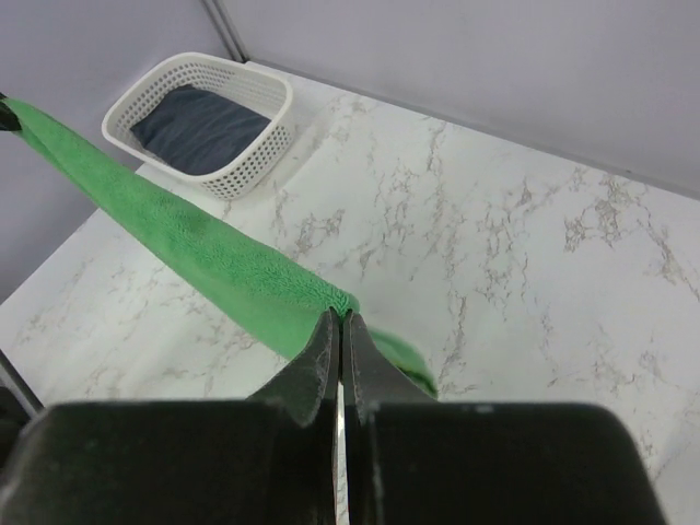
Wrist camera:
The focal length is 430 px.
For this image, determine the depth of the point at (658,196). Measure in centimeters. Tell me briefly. About 53.7 cm from the camera.
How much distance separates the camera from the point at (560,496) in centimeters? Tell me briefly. About 3.0 cm.
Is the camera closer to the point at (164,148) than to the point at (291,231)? No
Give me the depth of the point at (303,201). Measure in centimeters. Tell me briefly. Roughly 67.6 cm.
